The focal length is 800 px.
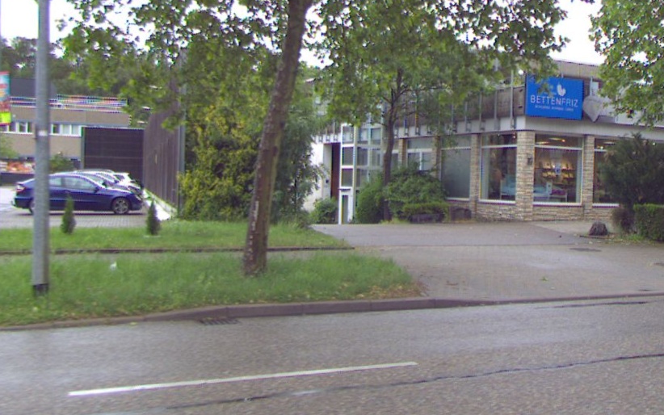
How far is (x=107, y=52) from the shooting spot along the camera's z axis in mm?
14791

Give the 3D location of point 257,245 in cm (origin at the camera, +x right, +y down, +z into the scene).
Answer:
(-111, 54, 1211)

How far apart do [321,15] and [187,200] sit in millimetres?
8008

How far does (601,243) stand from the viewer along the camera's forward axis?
1917 centimetres

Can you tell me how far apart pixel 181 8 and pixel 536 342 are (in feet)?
34.7

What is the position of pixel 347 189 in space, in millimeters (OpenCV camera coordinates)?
(794, -868, 38592)

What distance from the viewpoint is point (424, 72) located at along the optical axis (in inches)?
1161

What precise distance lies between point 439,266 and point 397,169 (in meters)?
20.0

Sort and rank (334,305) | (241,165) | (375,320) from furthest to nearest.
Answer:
(241,165)
(334,305)
(375,320)

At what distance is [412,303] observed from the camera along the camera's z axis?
11.0m

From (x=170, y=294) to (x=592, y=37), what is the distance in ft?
54.5

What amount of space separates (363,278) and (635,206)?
1332cm

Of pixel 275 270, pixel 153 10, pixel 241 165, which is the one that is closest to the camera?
pixel 275 270

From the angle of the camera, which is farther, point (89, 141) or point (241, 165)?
point (89, 141)

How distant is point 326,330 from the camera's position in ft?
28.2

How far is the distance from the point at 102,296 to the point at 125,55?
7179 mm

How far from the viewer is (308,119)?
21.1m

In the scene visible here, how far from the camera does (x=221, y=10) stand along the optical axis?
14.7 meters

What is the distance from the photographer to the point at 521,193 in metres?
29.7

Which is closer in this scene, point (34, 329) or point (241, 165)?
point (34, 329)

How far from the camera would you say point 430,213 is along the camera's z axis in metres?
29.9

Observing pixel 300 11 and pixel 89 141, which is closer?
pixel 300 11

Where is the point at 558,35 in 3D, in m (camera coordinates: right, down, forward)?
(3.57, -2.59, 12.27)
